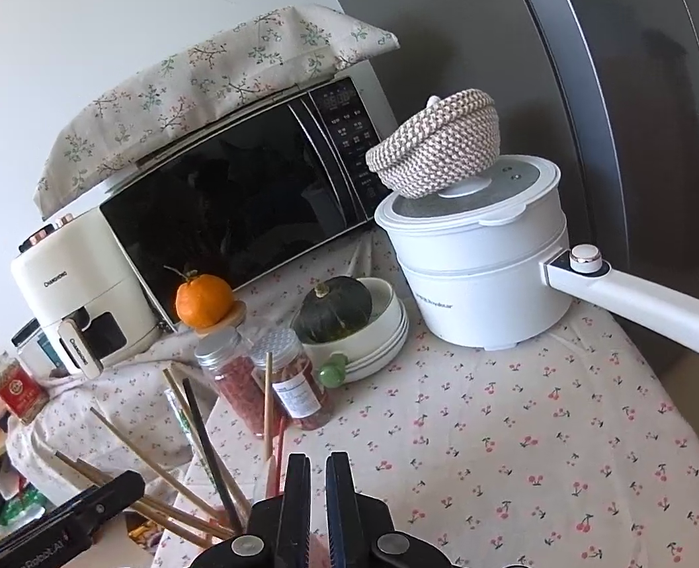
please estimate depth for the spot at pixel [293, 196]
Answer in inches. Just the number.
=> 25.0
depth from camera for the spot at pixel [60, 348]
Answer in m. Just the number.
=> 0.634
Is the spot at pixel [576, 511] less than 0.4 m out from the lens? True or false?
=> True.
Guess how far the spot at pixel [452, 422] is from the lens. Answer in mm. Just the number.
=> 401
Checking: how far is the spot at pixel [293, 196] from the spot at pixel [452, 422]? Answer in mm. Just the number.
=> 417
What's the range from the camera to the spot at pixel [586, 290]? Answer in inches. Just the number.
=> 14.0
